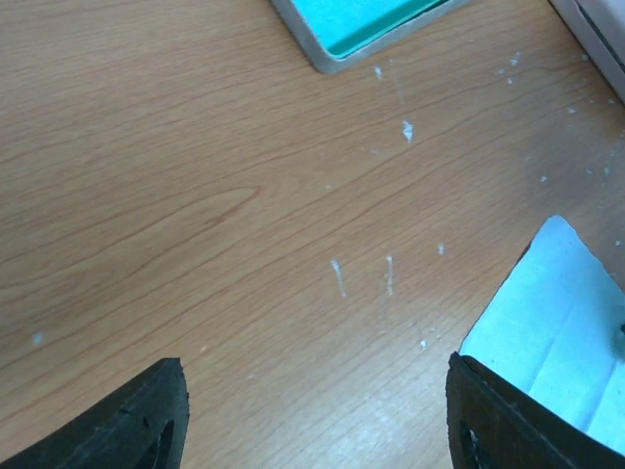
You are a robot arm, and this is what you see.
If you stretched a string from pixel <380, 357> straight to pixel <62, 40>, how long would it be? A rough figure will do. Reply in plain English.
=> Just about 8 in.
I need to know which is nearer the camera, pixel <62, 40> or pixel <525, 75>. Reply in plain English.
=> Pixel <62, 40> is in front.
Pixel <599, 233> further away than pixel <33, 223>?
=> yep
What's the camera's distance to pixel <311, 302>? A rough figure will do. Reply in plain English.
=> Depth: 8 in.
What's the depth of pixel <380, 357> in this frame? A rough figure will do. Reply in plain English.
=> About 8 in from the camera.
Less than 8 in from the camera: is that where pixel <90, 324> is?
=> yep
